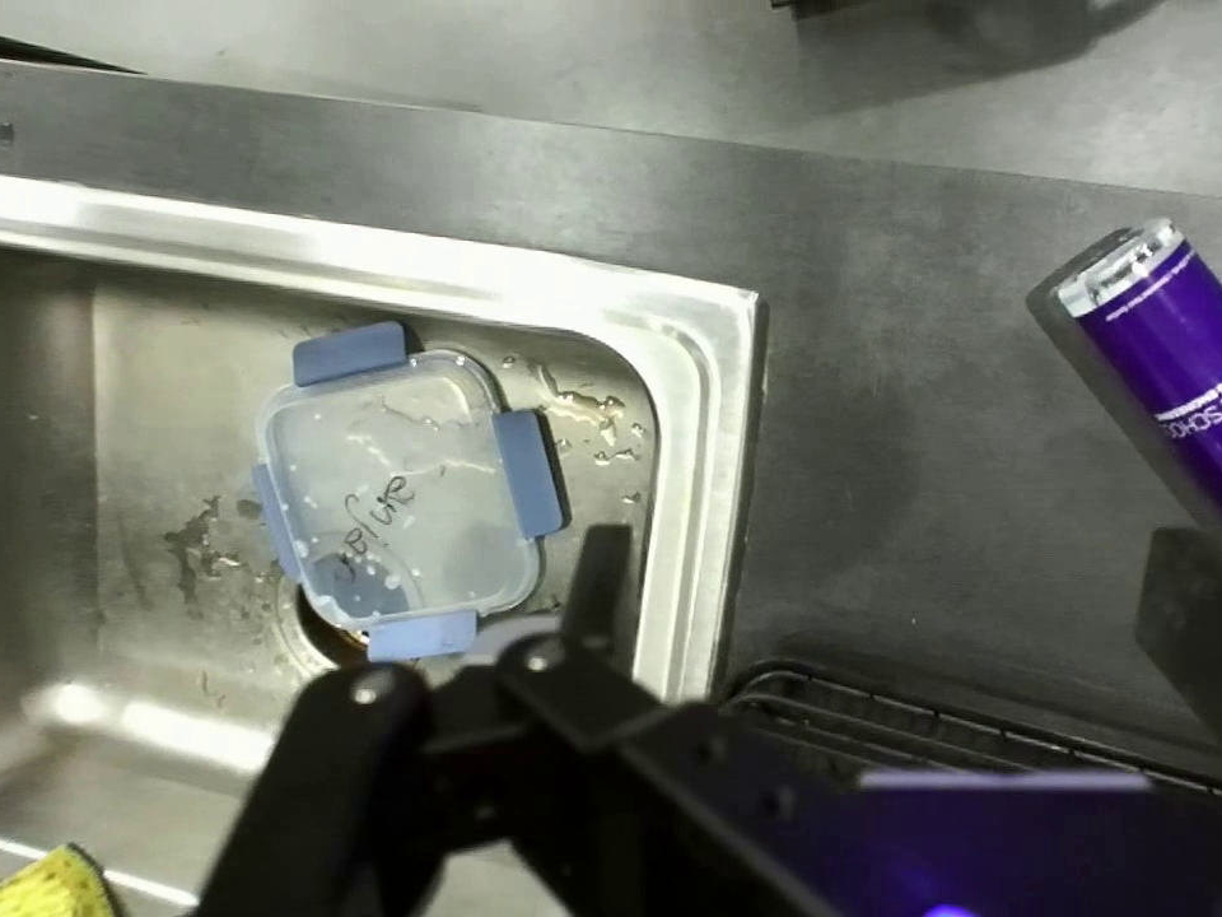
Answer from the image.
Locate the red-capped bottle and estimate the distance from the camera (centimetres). No red-capped bottle in view.
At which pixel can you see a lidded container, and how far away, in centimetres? (400, 484), 60 cm
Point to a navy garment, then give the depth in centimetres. No navy garment visible.
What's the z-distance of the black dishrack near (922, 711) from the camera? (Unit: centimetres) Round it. 39 cm.
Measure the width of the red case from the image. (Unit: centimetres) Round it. Can't see any red case.
